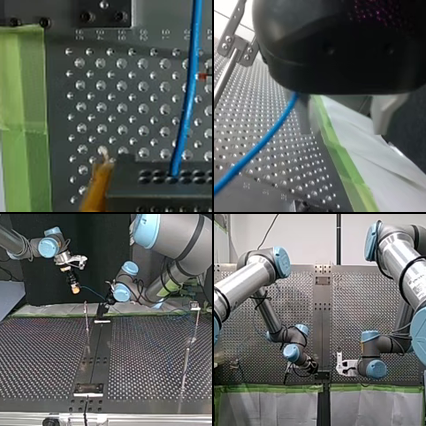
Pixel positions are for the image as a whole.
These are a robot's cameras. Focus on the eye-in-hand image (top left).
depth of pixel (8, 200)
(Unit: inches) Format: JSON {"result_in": 18}
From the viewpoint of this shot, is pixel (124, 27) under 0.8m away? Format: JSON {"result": true}
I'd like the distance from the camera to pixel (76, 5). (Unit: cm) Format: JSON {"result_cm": 40}
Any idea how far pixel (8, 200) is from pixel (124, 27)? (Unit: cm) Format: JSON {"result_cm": 21}
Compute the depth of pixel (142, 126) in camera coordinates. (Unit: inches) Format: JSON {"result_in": 16}
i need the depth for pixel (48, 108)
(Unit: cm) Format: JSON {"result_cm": 43}
